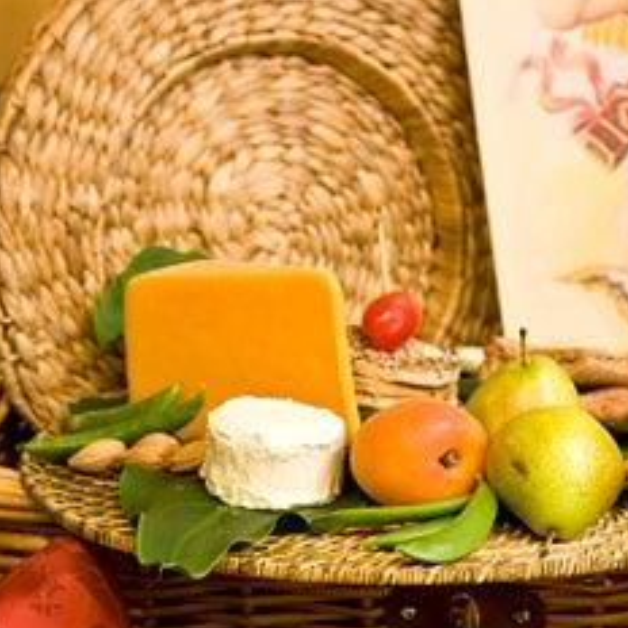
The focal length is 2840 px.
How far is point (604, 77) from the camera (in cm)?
145.5
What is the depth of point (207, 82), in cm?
144.2
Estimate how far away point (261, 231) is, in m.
1.450
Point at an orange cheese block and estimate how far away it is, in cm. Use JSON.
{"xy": [239, 334], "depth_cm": 127.2}
